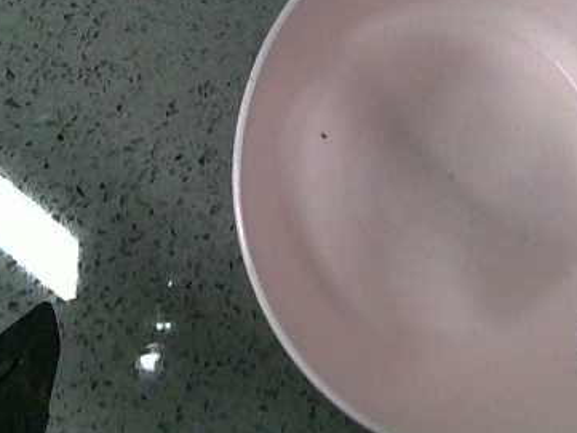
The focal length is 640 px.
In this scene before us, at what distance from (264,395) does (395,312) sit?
41 millimetres

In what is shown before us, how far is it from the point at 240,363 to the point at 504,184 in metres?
0.087

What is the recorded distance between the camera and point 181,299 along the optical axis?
16.9 centimetres

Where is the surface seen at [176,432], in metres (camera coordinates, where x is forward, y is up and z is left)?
(0.170, -0.057, 0.030)

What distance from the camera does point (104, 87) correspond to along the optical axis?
16.5 centimetres

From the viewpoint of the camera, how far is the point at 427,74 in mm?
174

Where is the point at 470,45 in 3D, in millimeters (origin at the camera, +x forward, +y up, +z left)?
(175, 47, -50)

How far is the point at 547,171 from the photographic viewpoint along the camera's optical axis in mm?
178

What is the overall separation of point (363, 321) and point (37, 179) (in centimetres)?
9.4

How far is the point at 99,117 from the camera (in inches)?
6.50

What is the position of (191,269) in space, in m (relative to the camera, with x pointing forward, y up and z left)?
(0.169, -0.014, 0.026)

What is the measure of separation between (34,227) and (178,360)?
0.052 meters

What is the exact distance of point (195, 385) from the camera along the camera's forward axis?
0.170m

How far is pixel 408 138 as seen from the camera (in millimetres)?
174

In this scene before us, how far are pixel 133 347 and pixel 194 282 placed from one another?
0.077ft

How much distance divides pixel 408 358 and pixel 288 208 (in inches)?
1.95

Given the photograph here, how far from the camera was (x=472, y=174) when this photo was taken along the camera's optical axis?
0.176 metres

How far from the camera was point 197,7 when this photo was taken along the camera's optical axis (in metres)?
0.167
